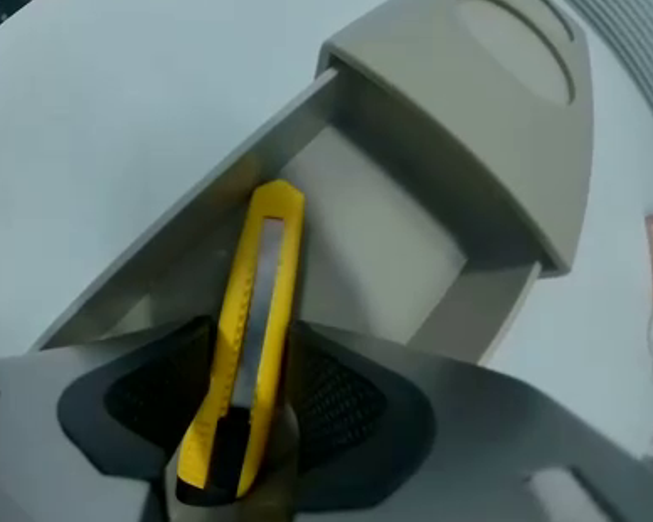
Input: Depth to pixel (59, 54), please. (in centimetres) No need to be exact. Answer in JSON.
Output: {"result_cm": 9}
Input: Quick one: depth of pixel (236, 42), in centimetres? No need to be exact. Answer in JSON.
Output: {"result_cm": 13}
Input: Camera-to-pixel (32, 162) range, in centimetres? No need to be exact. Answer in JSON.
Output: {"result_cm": 9}
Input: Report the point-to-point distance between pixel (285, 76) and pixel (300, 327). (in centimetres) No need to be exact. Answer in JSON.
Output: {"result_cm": 14}
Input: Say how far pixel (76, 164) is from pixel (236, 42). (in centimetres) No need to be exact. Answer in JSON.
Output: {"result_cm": 14}
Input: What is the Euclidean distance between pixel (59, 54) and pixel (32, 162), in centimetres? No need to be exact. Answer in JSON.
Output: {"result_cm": 11}
